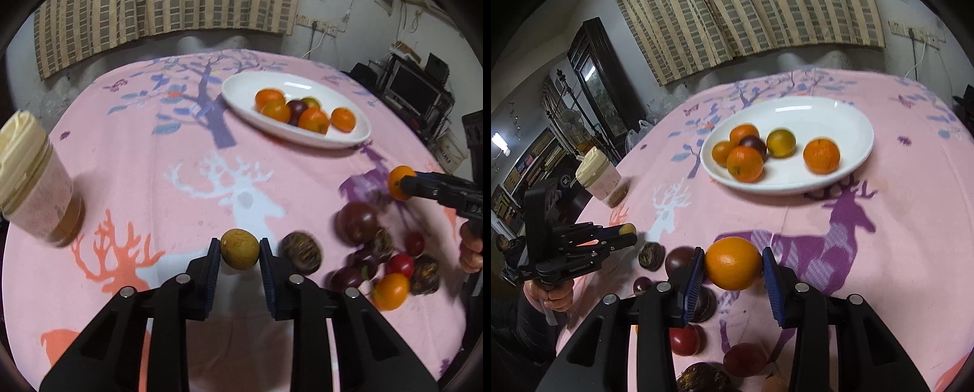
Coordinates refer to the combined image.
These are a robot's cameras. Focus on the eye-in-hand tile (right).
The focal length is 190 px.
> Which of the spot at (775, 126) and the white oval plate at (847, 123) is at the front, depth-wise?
The white oval plate at (847, 123).
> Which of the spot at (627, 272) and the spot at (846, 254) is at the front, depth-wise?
The spot at (846, 254).
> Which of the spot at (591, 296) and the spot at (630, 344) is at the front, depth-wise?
The spot at (630, 344).
